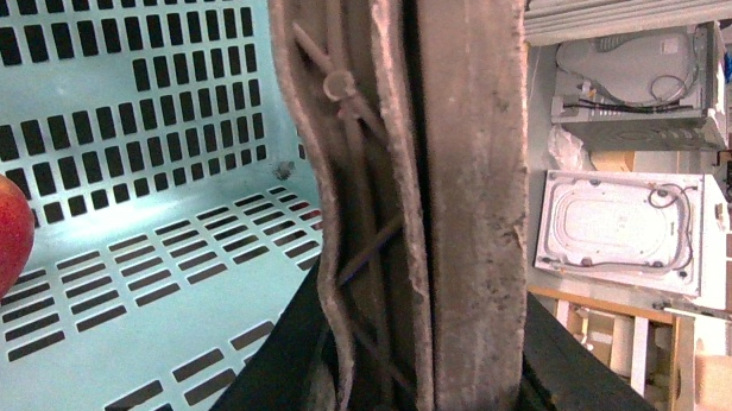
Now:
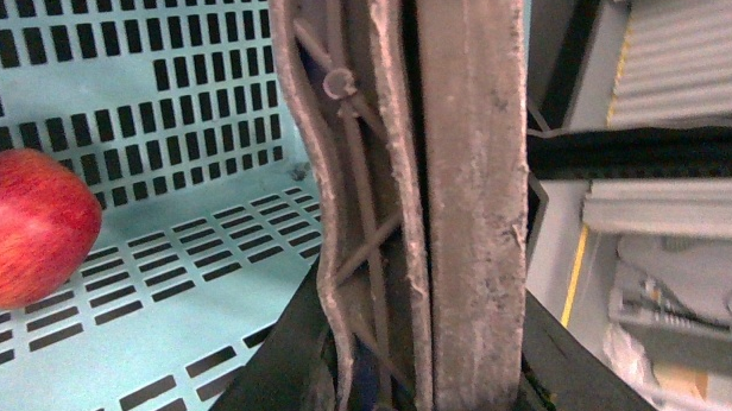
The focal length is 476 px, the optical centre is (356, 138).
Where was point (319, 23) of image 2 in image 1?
moved
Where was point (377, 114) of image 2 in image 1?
moved
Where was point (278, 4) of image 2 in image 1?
moved
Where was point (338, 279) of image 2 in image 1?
moved
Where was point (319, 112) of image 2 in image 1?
moved
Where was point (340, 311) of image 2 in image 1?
moved
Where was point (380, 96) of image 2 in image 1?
moved
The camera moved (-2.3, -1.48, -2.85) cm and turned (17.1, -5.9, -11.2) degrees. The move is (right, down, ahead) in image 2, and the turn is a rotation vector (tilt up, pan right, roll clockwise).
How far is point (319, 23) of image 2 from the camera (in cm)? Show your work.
Match in image 1: it moved, so can't triangulate
Estimated depth ≈ 7.3 cm
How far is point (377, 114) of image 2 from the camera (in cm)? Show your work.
Match in image 1: it moved, so can't triangulate
Estimated depth ≈ 7.3 cm
